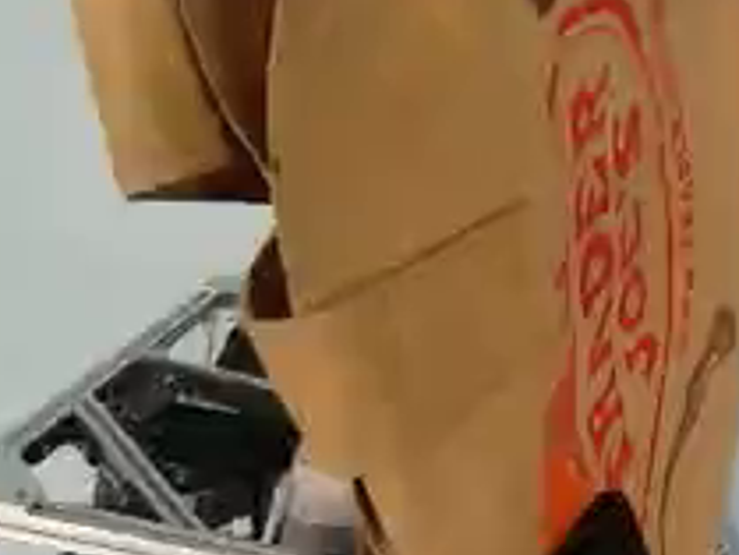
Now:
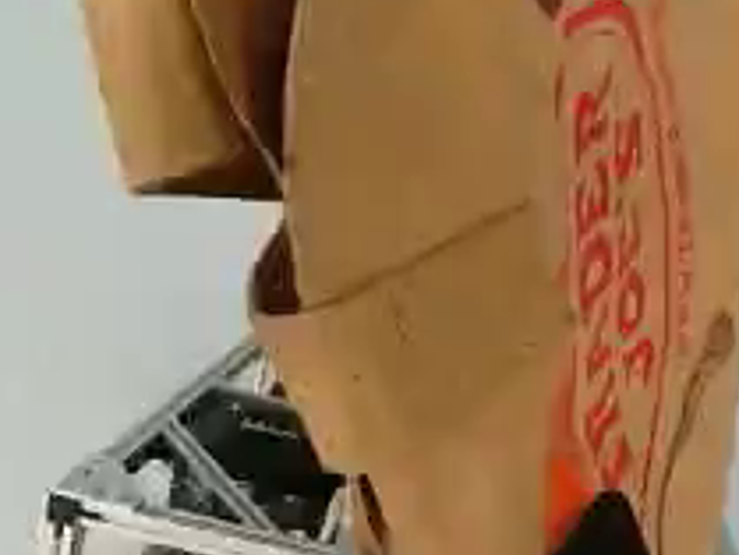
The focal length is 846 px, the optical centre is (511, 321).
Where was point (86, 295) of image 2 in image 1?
out of view
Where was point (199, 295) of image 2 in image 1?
[72, 266]
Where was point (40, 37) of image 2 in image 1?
out of view
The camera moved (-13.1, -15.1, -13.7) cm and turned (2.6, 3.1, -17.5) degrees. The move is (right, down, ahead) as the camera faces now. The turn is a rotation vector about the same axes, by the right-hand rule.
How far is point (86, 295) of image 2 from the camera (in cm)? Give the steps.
In image 1: out of view, so can't triangulate
Depth by eye ≈ 114.9 cm
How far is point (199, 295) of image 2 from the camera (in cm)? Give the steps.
In image 1: (72, 266)
Lens distortion: small
Corrected for the turn = (72, 266) rotated by (-2.6, -3.1, 17.5) degrees = (48, 163)
Parallax in x = 48 − 199 = -151 px
Pixels from centre = 48 − 511 = -463 px
Depth = (focal length × move right − pixels from centre × move ahead) ÷ parallax = (846 × (-13.1) − (-463) × (-13.7)) ÷ (-151) = (-11082.6 − 6343.1) ÷ (-151) = -17425.7 ÷ (-151) = 115.4 cm
